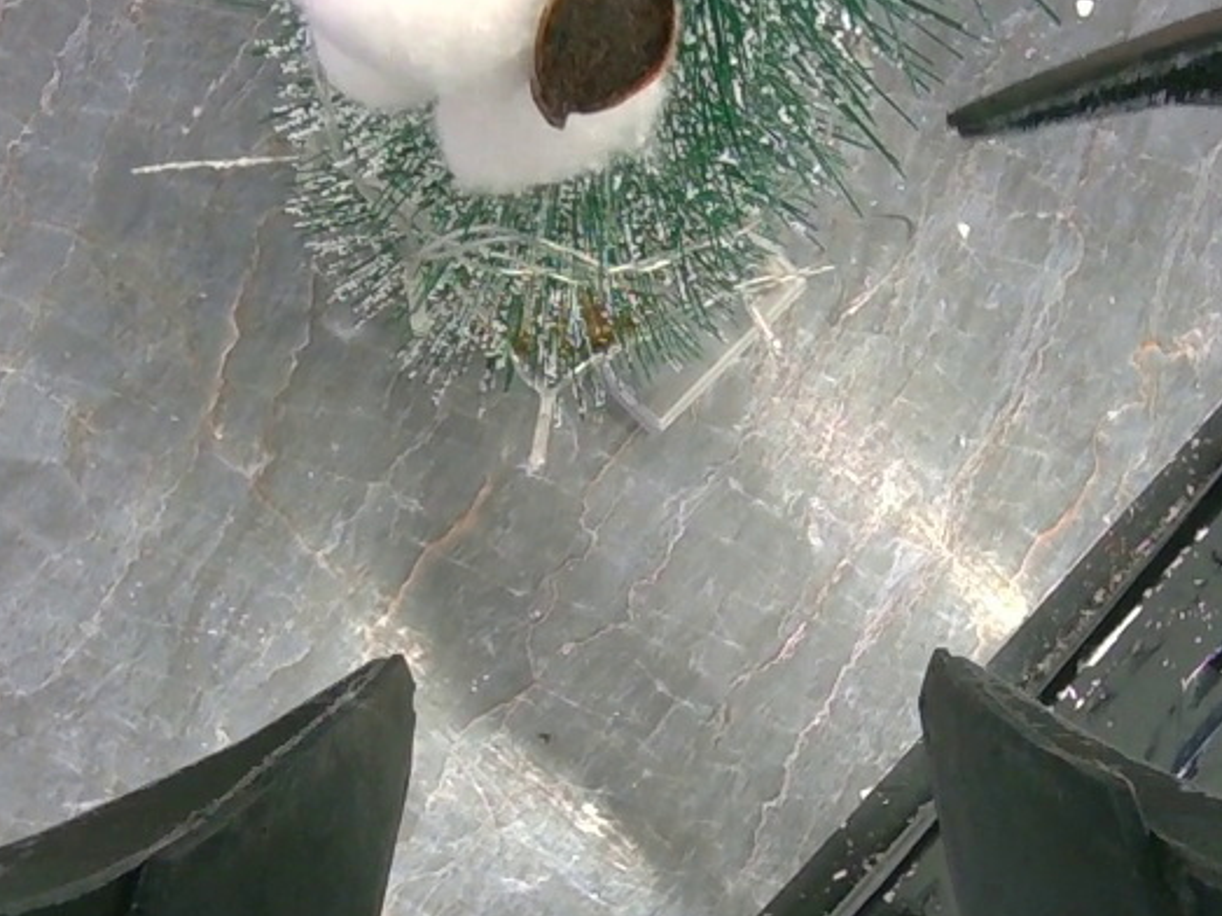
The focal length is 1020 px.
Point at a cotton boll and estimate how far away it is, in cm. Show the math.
Location: (435, 33)
Edges: (318, 44), (531, 44)
Size in the image = 531 − 318 = 213 px
Physical size ≈ 1.9 cm
Depth = focal length × physical size ÷ size in the image = 1020 × 1.9 ÷ 213 = 9.1 cm
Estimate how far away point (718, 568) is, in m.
0.37
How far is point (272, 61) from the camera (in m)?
0.33
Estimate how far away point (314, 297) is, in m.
0.34
